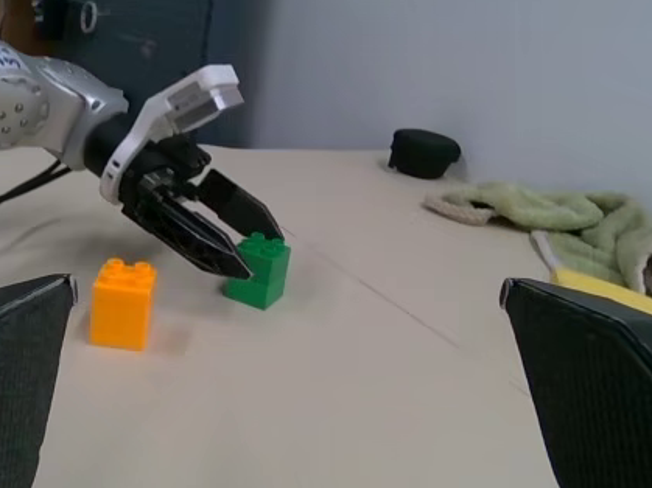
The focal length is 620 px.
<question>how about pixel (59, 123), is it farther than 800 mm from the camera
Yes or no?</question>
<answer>No</answer>
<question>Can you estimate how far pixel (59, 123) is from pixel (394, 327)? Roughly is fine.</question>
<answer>It comes to 254 mm.</answer>
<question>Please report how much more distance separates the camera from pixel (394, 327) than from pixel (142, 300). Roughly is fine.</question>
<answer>Roughly 101 mm farther from the camera.</answer>
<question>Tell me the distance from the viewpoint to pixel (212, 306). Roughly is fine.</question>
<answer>Somewhere near 384 mm.</answer>
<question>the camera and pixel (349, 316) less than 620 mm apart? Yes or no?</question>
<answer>Yes</answer>
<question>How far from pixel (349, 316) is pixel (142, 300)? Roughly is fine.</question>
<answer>It comes to 152 mm.</answer>
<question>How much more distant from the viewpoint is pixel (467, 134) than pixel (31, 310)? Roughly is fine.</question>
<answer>Estimated 822 mm.</answer>
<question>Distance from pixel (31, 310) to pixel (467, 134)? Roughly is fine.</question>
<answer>Just about 873 mm.</answer>
